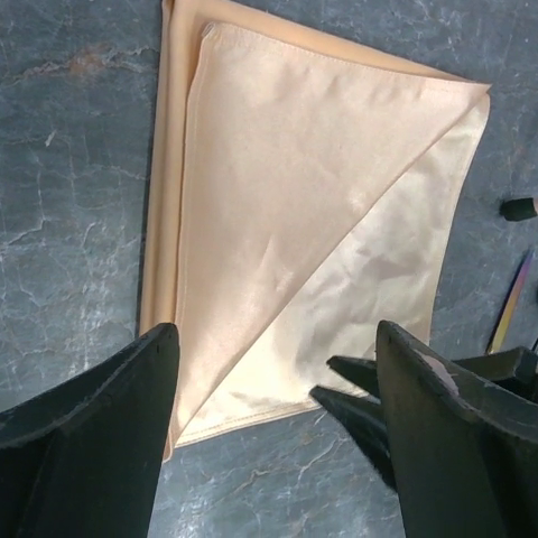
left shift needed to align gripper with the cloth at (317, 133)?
no

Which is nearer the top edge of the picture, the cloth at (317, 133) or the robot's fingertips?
the cloth at (317, 133)

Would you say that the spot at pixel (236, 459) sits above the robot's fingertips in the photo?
no

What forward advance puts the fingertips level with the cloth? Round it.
about 17 centimetres

